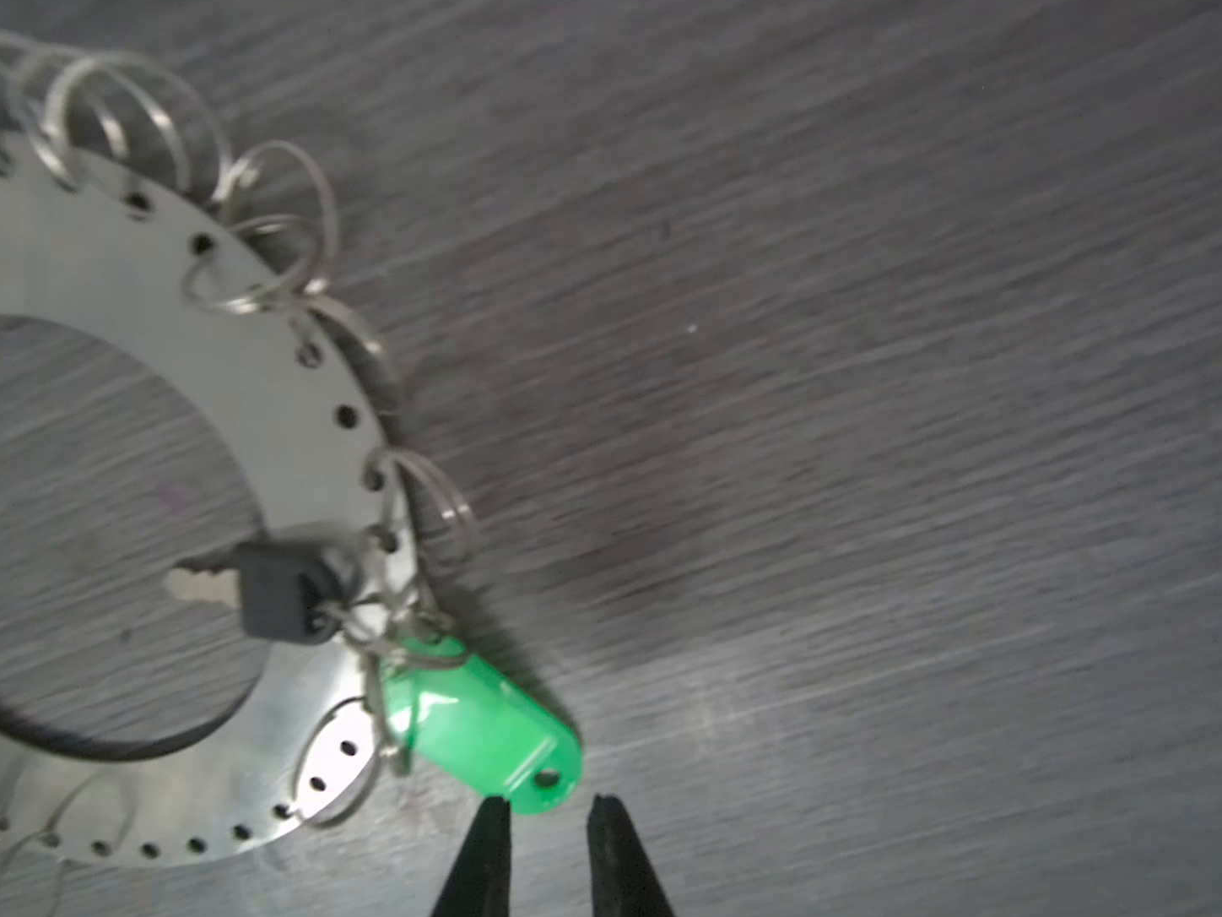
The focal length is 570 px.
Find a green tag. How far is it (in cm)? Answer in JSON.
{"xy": [464, 718], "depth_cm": 11.3}
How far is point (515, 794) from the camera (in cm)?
11.8
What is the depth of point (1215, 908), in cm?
12.2
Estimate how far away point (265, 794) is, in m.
0.125
